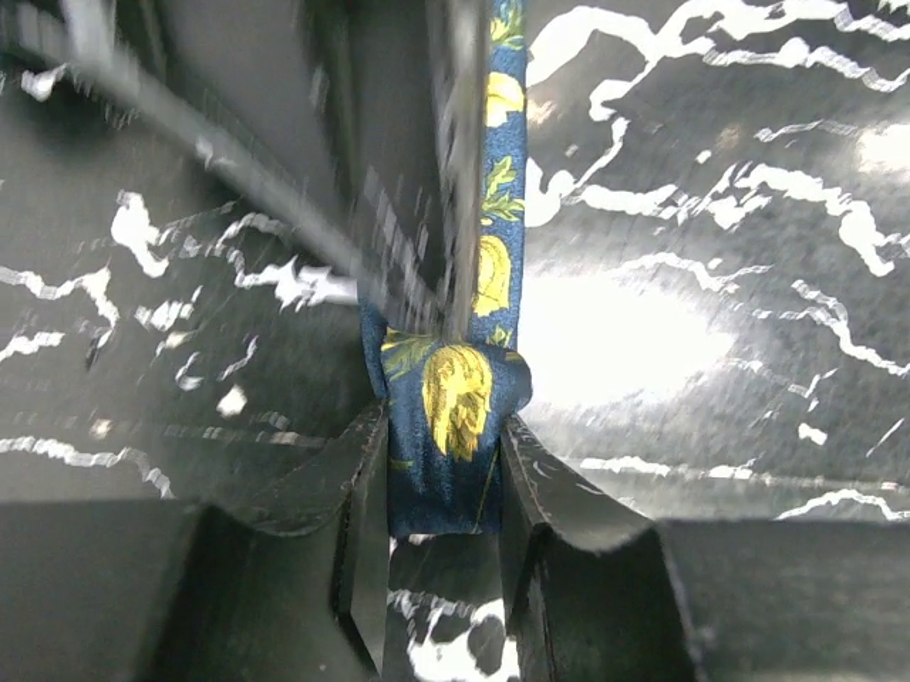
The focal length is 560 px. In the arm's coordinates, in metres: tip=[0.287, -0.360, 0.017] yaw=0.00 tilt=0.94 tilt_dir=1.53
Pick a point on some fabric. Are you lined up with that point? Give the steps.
Fabric: pixel (452, 394)
Spot straight below the gripper: (449, 418)
Offset right in the image ≈ 0.000 m
Offset up in the image ≈ 0.006 m
Image right, in the arm's axes = (cos(yaw), sin(yaw)) = (cos(0.00), sin(0.00)) = (1.000, 0.000)
Image up, in the arm's axes = (-sin(yaw), cos(yaw)) = (0.000, 1.000)
Move = offset right × image right + offset up × image up = 0.000 × (1.000, 0.000) + 0.006 × (0.000, 1.000) = (0.000, 0.006) m
New position = tip + move = (0.287, -0.360) + (0.000, 0.006) = (0.287, -0.354) m
Length of the move = √(0.000² + 0.006²) = 0.006 m
Lined up (within 0.02 m)? 0.006 < 0.02, so yes
